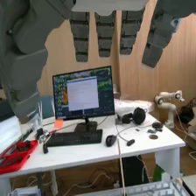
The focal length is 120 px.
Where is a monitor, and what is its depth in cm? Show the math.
Position in the image: (83, 93)
Opposite edges: (54, 98), (111, 91)
Size in the image = sqrt((111 - 54)**2 + (98 - 91)**2) = 57 px
Physical size ~ 53.5 cm
Depth = focal length * physical size / size in the image = 120 * 53.5 / 57 = 112.6 cm
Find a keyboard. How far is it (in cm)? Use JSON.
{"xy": [74, 138], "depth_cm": 93.7}
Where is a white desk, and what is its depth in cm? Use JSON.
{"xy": [93, 150], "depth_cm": 79.0}
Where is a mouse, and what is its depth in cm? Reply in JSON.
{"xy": [111, 140], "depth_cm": 81.9}
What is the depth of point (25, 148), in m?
0.91
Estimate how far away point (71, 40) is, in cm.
265.6
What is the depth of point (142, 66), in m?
2.56
